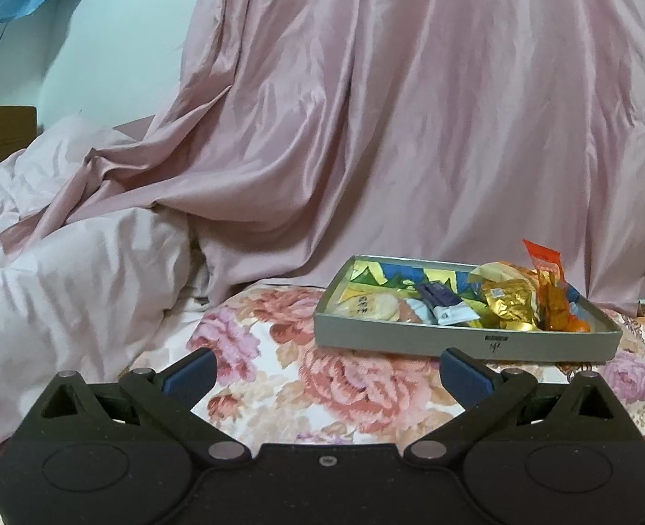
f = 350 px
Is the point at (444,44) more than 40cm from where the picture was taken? yes
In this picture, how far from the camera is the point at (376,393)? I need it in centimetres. about 34.8cm
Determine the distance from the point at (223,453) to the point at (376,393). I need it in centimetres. about 31.8cm
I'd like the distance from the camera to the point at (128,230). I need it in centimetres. about 37.7cm
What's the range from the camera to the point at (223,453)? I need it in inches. about 2.2in
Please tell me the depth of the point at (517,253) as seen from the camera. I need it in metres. about 0.619m
